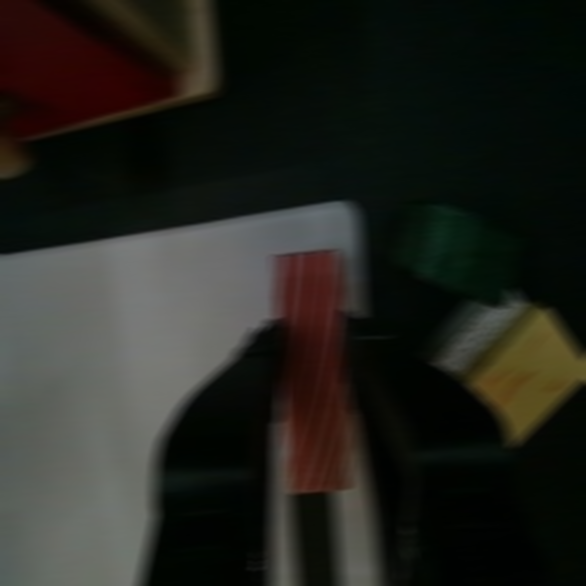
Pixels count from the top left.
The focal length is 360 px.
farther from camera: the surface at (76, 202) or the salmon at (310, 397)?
The surface at (76, 202).
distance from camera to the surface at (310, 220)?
6 inches.
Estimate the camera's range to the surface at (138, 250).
6 inches.
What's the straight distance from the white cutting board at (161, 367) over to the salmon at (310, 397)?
3 inches.
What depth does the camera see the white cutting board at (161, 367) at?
7 inches.
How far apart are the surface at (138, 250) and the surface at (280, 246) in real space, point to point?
3 inches.
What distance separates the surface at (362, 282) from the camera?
6 inches.
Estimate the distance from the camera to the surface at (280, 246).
6 inches.
